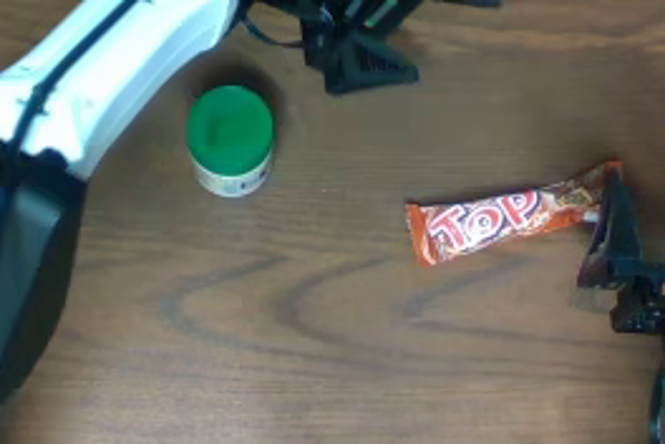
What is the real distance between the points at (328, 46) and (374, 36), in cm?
3.2
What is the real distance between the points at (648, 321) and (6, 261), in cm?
43.5
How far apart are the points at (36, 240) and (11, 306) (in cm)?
3.4
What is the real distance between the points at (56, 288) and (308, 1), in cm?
28.2
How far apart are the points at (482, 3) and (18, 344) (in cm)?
38.8
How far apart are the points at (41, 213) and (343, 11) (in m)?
0.322
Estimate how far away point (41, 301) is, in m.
0.513
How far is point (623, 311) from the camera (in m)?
0.724
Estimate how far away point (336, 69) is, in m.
0.799
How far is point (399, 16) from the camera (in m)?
0.732
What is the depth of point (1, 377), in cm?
51.2
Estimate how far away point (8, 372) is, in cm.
51.9
